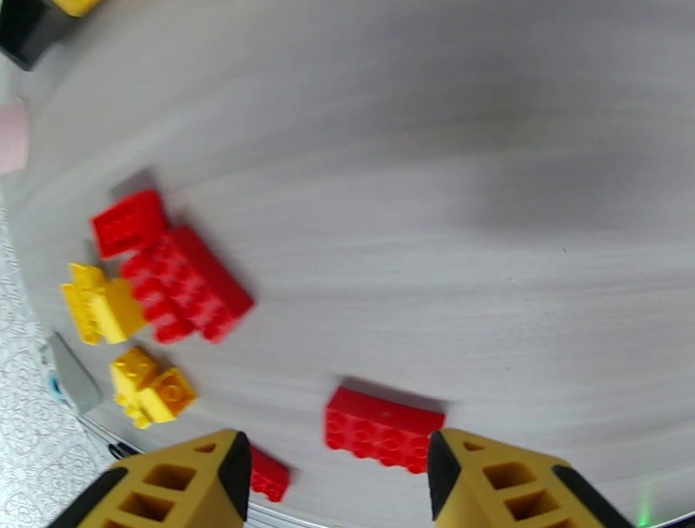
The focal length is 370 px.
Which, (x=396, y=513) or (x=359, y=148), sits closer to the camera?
(x=359, y=148)

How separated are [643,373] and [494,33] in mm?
171

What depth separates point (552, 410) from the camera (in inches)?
6.05

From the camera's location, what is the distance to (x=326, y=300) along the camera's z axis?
0.18 m

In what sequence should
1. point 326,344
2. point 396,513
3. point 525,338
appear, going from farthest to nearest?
1. point 396,513
2. point 326,344
3. point 525,338

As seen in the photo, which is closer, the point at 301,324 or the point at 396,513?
the point at 301,324

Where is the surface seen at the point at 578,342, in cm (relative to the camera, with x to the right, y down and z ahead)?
(10.6, 3.4, 13.8)

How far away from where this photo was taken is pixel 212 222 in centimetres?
19.2

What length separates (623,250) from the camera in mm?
116

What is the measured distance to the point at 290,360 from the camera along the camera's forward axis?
0.677ft

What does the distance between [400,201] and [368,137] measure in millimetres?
30

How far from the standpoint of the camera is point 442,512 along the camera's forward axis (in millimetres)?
74

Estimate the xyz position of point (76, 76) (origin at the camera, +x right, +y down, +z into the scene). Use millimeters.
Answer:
(-224, -159, 202)

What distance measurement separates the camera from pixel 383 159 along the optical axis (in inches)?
5.70

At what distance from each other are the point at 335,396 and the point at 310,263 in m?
0.07

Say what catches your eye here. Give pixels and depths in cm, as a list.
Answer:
- red brick [383,425]: 17.3 cm

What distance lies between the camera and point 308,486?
0.841ft

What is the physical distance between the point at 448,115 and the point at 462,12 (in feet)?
0.15
